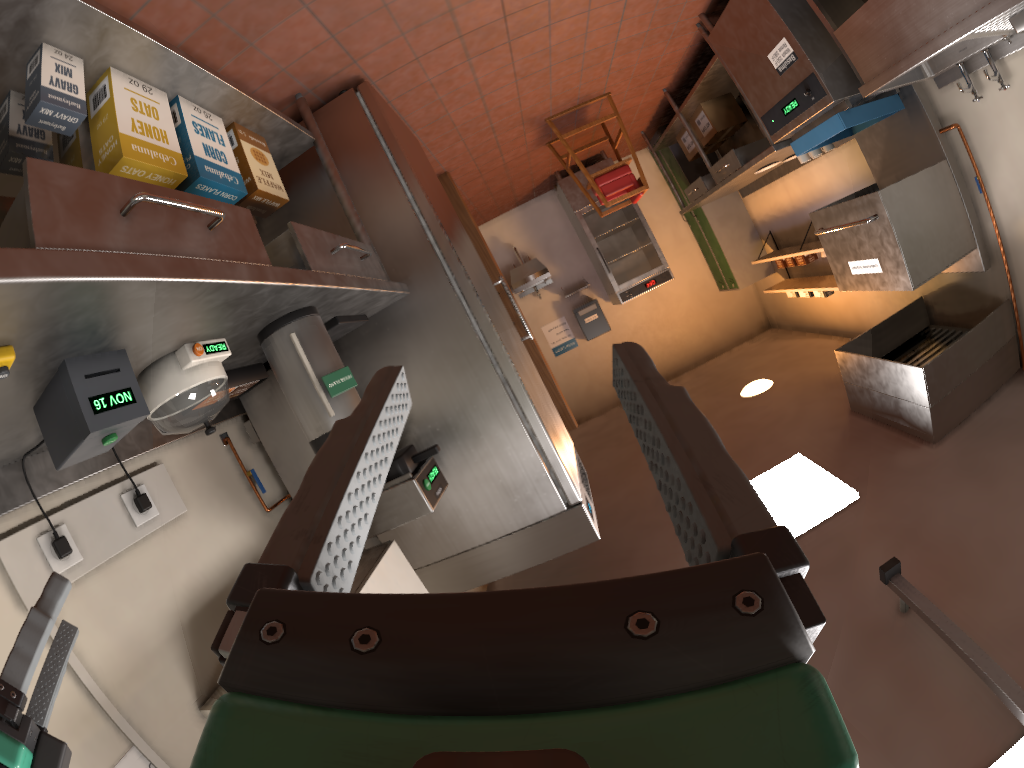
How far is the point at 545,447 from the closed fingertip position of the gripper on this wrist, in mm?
1441

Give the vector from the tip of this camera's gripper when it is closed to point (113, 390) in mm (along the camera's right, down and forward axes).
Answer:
(-562, 13, 309)

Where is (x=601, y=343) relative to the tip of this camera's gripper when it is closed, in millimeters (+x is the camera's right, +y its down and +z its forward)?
(971, -436, 4737)

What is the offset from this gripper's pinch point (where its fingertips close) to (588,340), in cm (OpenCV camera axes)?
(79.4, -44.7, 453.6)

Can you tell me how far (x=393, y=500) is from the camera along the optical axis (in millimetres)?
1268

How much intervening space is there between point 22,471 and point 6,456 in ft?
0.258

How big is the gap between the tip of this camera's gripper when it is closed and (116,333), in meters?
0.618

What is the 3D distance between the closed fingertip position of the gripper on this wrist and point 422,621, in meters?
0.118

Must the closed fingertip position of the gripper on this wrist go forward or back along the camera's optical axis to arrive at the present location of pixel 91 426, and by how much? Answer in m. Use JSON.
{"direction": "forward", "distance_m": 0.252}

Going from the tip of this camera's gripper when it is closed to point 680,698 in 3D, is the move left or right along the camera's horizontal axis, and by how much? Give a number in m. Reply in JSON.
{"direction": "right", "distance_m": 0.020}

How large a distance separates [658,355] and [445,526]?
3.800 m

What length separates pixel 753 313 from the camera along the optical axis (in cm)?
469.5

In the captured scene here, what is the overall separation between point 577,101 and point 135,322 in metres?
2.905

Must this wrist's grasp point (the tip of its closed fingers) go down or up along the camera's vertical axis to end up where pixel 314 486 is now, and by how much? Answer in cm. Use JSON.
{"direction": "down", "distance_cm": 2.8}

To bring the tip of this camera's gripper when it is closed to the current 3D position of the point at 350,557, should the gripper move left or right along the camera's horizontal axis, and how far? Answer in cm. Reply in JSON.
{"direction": "left", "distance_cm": 3.7}

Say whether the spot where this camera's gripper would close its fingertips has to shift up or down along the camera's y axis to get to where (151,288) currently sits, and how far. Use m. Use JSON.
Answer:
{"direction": "up", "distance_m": 0.113}

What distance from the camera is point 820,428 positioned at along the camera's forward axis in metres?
2.272

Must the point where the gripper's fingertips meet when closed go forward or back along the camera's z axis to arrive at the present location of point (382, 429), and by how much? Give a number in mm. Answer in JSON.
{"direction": "back", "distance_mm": 36}

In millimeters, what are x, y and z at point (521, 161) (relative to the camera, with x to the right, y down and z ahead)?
(75, -1757, 3339)

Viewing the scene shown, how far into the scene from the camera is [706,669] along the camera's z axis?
4.4cm
